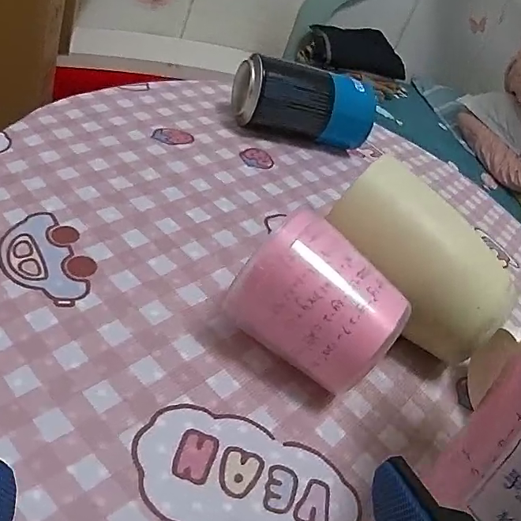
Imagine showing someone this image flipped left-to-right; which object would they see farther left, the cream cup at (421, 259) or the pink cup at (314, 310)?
the cream cup
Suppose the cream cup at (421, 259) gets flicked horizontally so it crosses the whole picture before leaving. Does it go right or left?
left
